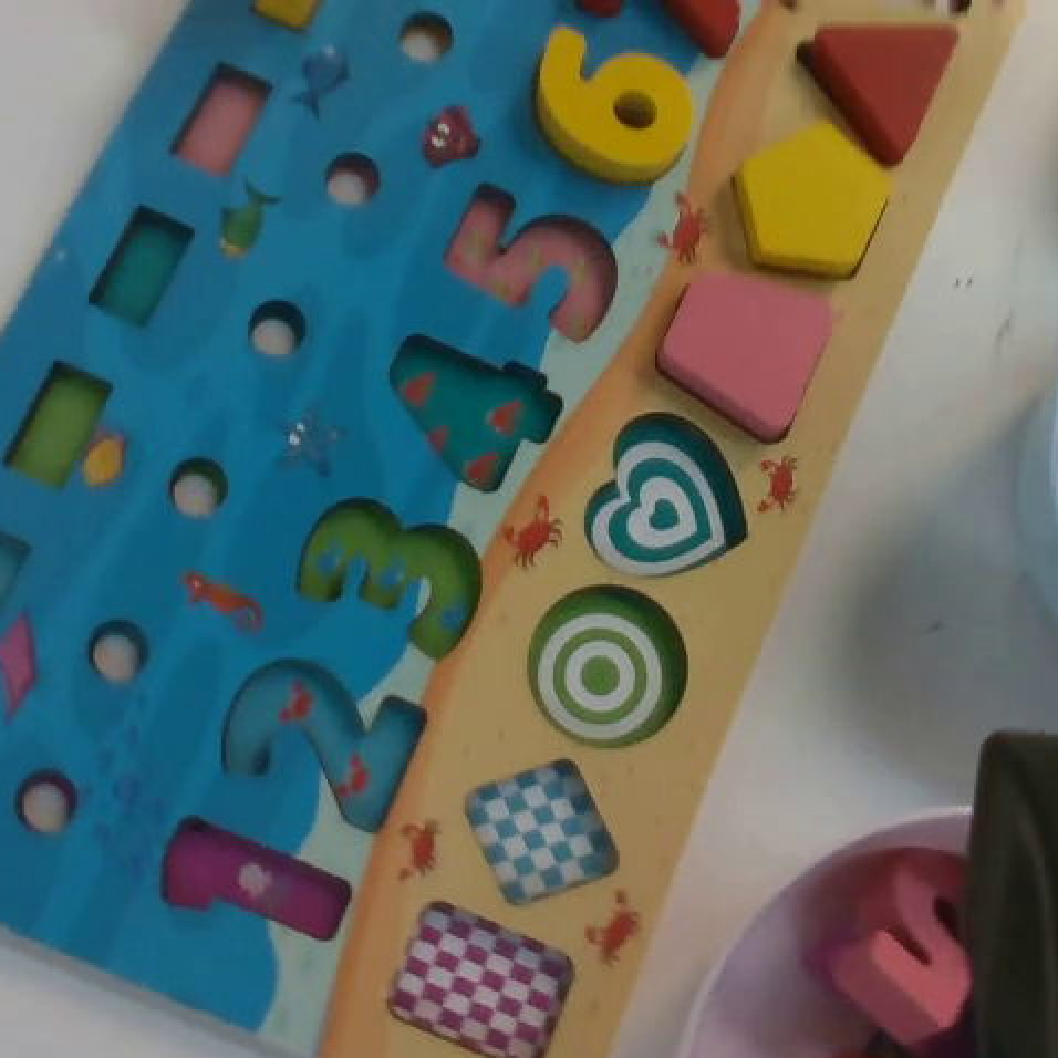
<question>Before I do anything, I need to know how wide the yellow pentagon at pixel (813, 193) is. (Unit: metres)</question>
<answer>0.034 metres</answer>
